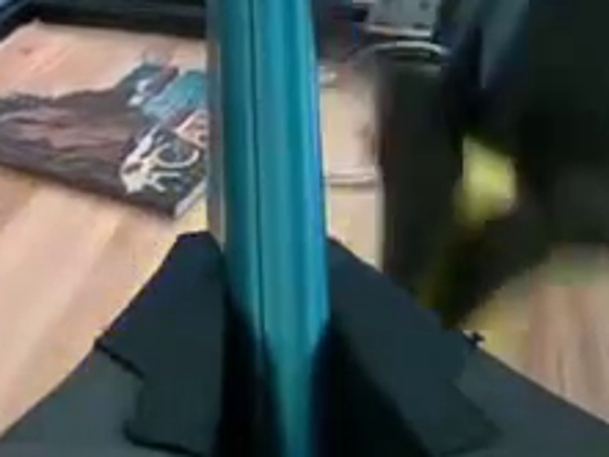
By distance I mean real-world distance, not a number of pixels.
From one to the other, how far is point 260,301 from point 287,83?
0.021 m

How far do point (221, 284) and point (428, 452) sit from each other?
0.031m

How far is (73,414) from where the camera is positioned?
0.212 ft

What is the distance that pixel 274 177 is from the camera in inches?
3.30

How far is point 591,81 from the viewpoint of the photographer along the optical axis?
0.700ft

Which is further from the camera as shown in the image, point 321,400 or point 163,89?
point 163,89

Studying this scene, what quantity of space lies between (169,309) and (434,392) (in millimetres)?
26

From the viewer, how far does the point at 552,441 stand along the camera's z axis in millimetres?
66

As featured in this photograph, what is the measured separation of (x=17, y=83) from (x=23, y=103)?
32 millimetres

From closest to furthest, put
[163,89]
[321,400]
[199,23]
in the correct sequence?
[321,400]
[163,89]
[199,23]

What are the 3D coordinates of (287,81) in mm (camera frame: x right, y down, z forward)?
(-2, -14, 85)

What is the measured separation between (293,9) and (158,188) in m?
0.421

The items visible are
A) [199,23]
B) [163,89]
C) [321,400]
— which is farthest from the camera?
[199,23]

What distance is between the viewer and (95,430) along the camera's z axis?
0.205 feet

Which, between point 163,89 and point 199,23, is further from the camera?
point 199,23

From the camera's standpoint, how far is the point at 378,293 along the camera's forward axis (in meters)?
0.091

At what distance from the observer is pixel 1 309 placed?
409mm

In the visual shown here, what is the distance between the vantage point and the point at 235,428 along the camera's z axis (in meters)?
0.083

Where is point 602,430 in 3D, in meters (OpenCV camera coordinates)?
(0.021, 0.014, 0.069)

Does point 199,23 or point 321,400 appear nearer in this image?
point 321,400

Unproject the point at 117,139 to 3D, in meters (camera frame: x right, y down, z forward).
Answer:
(-0.116, -0.055, 0.540)

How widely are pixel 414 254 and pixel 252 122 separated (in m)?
0.175

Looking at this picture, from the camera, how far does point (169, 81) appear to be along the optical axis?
60.8 cm
